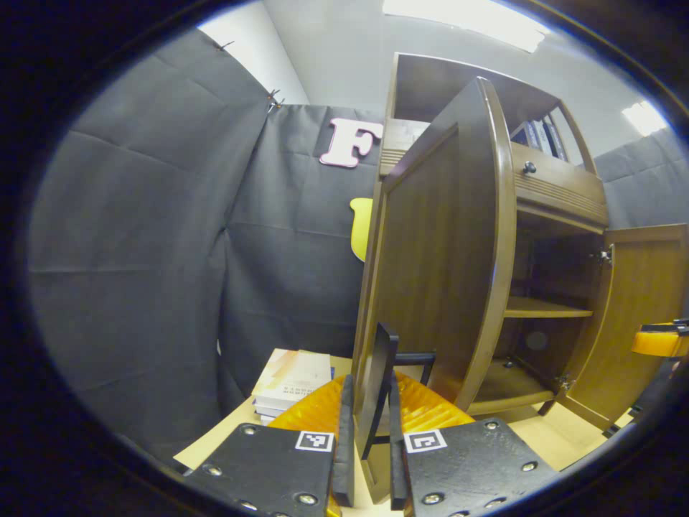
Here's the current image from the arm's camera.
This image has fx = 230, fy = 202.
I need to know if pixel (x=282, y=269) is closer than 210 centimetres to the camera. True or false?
True.
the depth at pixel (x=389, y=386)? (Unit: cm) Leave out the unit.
11.3
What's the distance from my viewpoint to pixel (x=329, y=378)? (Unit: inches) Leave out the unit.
20.8
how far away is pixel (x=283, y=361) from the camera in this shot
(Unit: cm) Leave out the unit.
59.0
